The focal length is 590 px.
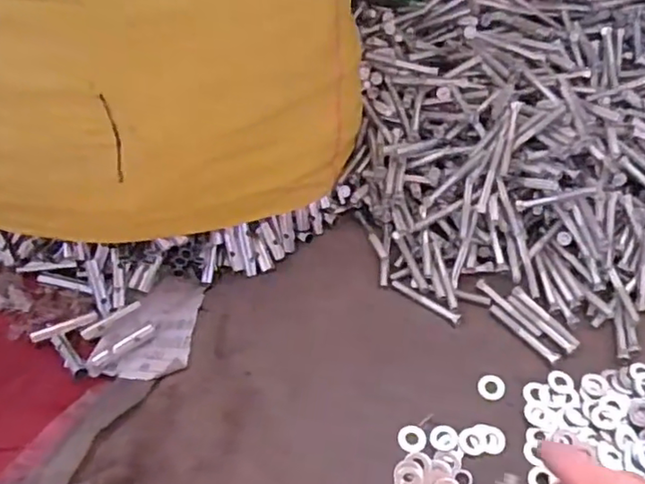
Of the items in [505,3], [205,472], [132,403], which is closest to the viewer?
[205,472]

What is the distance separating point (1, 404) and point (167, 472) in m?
0.13

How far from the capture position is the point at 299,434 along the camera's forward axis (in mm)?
347

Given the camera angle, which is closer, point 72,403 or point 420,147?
point 72,403

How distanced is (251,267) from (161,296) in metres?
0.07

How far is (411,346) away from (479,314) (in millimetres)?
55

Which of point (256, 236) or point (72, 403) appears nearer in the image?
point (72, 403)

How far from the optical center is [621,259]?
415mm

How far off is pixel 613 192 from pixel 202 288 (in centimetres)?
30.8

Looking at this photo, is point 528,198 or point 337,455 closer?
point 337,455

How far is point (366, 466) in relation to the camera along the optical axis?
33.9cm

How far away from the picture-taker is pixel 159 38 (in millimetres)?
392

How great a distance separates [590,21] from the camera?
49.1 cm

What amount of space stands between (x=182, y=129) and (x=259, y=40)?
3.14 inches

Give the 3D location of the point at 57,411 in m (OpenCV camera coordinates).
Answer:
(-0.164, 0.106, 0.374)

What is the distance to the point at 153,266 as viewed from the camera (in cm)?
44.9

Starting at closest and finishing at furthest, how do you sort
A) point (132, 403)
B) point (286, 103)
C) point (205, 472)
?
point (205, 472), point (132, 403), point (286, 103)

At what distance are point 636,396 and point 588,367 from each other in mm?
33

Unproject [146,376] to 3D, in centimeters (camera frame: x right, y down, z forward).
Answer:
(-11.3, 8.8, 38.8)

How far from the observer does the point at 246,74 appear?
0.41 m

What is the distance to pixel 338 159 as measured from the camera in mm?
450

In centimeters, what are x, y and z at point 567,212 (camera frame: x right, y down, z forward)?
(17.8, -2.1, 42.3)

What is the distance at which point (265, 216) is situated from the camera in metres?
0.45
